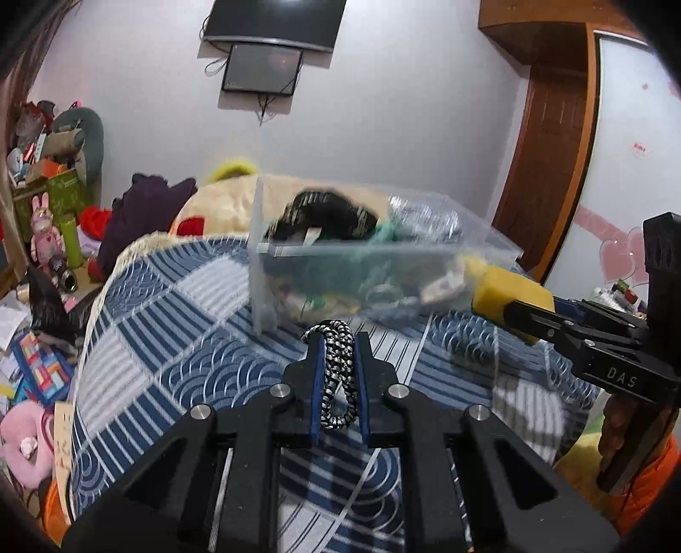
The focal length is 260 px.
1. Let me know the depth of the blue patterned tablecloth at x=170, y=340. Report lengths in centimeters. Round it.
17 centimetres.
